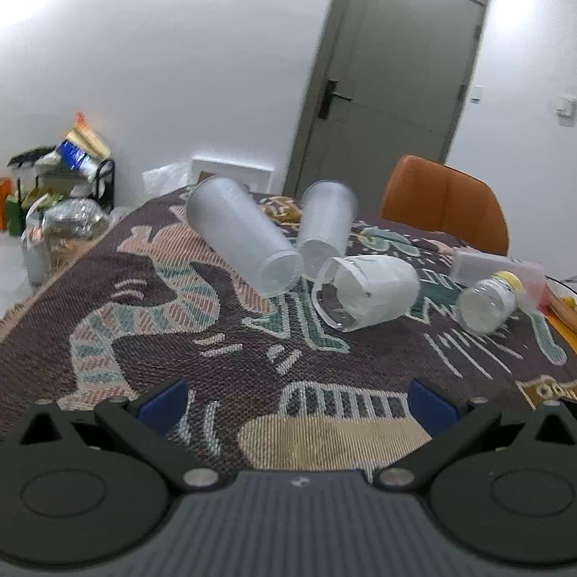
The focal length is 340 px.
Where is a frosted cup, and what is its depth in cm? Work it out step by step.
Position in the image: (221, 210)
Opposite edges: (222, 258), (265, 215)
Apparent size = sqrt((265 - 222)^2 + (258 - 215)^2) = 61 px
Real size ≈ 6.4 cm
Depth = focal length * real size / apparent size = 340 * 6.4 / 61 = 35.7 cm
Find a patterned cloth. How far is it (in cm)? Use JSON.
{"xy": [284, 390], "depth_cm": 24.0}
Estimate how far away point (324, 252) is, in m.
0.362
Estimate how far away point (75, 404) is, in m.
0.174
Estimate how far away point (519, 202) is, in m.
1.165
